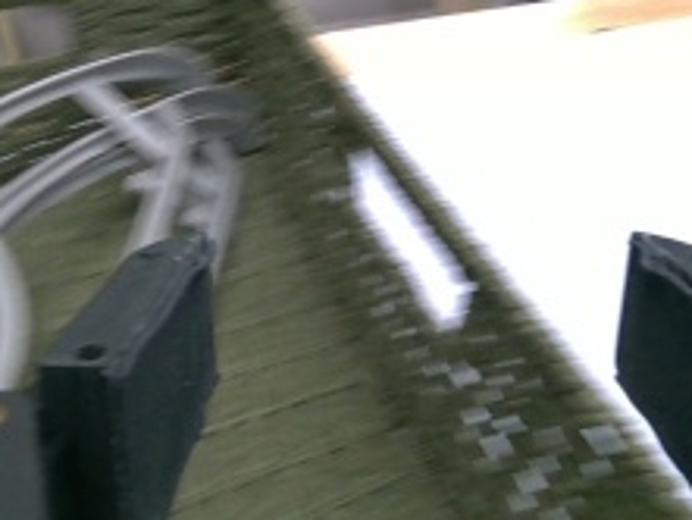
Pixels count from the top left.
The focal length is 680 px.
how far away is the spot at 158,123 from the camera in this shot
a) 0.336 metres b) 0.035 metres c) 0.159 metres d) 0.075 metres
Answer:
a
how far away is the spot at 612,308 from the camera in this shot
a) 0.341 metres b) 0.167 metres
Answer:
a
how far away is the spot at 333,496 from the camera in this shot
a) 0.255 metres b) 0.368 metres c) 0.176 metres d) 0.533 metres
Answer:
a
